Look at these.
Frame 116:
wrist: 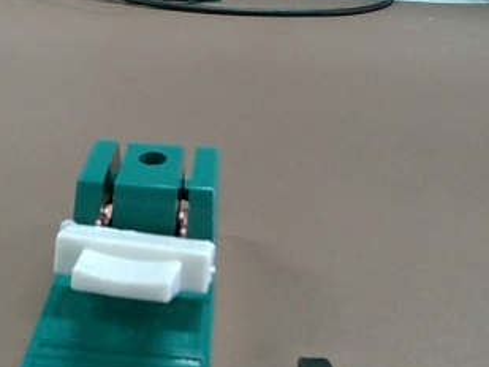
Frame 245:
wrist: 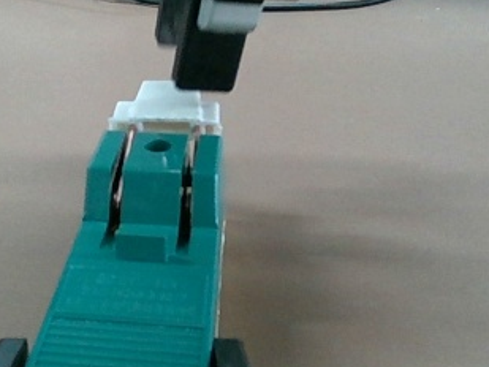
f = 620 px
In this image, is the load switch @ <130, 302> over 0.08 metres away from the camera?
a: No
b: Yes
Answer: b
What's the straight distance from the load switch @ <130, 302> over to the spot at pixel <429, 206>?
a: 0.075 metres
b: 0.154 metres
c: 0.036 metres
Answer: b
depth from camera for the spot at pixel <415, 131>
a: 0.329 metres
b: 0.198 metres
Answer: a
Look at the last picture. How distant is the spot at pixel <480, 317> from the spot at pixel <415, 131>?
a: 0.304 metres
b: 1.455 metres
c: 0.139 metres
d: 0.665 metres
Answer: c
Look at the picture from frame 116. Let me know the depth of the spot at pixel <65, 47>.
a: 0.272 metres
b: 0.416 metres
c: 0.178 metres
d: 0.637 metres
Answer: b
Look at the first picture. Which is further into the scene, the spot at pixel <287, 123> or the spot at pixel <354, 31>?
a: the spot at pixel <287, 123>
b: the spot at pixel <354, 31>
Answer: b
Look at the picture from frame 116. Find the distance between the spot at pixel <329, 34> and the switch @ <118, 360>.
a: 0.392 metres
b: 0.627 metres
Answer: a
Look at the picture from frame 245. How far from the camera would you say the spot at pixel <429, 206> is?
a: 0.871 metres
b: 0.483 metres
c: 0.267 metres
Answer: c
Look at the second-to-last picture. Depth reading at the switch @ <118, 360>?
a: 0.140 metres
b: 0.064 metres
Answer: a
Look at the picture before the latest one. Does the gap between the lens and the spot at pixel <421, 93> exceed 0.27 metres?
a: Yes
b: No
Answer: a
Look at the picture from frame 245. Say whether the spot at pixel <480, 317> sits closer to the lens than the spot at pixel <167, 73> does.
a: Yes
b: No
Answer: a
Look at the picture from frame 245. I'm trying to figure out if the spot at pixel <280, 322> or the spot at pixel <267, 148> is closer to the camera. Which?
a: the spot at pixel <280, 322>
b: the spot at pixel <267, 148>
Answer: a
